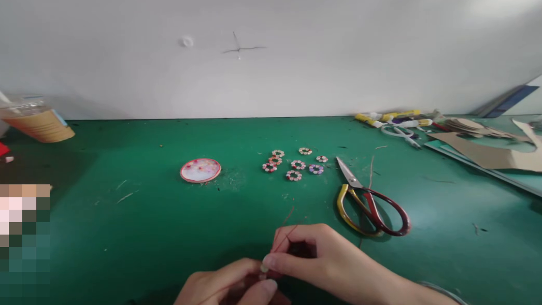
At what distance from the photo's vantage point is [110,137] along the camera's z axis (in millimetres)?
368

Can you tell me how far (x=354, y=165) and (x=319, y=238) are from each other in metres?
0.267

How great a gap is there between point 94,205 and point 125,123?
337 millimetres

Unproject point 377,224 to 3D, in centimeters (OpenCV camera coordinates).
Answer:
(15.3, 13.7, 25.4)

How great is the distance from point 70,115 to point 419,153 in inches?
37.00

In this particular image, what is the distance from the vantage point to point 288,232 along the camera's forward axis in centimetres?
17.4

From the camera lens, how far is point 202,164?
12.57 inches

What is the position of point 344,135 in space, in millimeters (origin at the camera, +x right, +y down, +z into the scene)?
(216, -67, 498)

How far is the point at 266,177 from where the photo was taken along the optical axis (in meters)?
0.316

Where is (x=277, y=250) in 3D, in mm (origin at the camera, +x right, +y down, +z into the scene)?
(6, 129, 166)

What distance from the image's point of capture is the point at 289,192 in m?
0.294

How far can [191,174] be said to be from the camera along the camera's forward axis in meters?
0.295

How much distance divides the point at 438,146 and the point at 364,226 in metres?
0.437

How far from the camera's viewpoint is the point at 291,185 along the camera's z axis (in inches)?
12.21

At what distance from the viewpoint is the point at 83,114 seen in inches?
15.44

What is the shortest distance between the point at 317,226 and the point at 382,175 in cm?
27.0

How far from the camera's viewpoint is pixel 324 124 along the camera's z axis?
55.7cm

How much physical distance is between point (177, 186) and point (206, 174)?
55 mm
